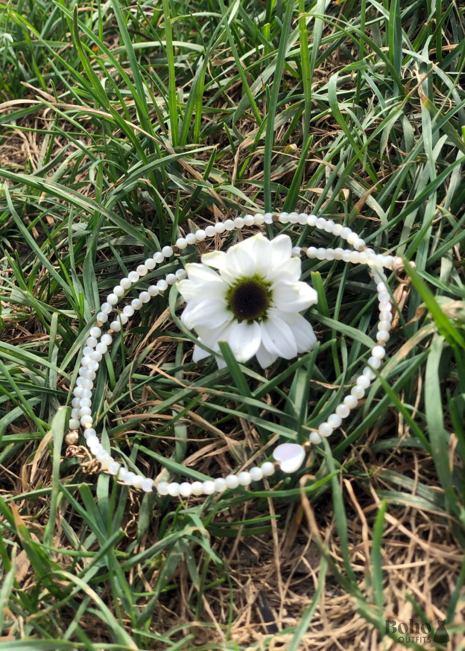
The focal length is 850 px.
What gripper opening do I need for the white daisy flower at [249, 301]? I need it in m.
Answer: Looks like 0.053 meters.
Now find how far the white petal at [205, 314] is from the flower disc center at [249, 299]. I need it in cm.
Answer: Somewhere around 1.8 centimeters.
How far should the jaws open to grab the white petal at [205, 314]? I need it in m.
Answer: That'd be about 0.010 meters.
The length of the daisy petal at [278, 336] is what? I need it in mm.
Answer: 20 millimeters or so.
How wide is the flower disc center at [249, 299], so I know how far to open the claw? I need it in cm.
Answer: I'd say 1.6 centimeters.
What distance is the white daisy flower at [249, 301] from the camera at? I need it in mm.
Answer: Estimated at 323 millimeters.
